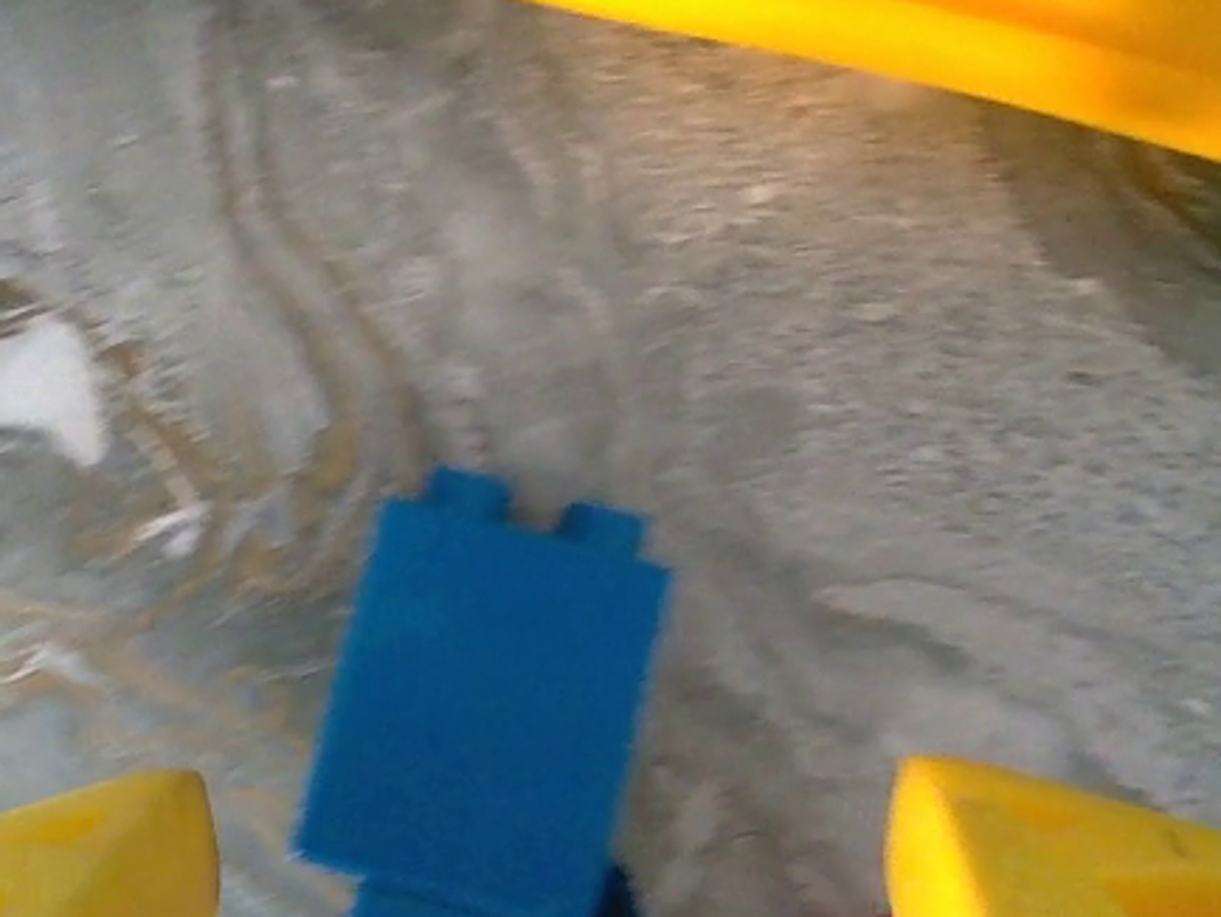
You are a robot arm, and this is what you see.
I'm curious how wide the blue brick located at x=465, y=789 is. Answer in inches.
About 1.2 inches.

